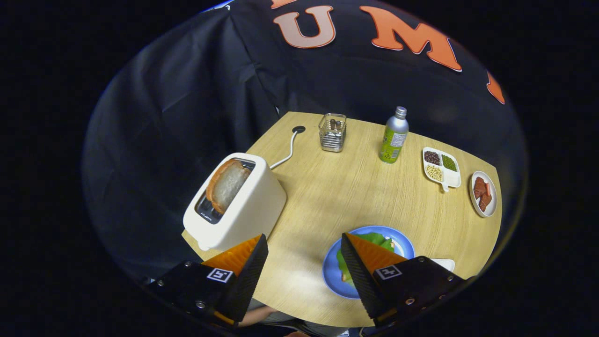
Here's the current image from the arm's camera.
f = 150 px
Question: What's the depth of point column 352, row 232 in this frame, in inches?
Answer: 11.7 in

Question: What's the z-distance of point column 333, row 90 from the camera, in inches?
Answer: 25.1 in

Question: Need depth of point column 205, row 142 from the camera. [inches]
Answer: 29.4 in

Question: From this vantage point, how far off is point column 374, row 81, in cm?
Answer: 47.2 cm

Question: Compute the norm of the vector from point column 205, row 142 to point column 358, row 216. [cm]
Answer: 87.6 cm

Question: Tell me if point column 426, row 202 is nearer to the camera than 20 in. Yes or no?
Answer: yes

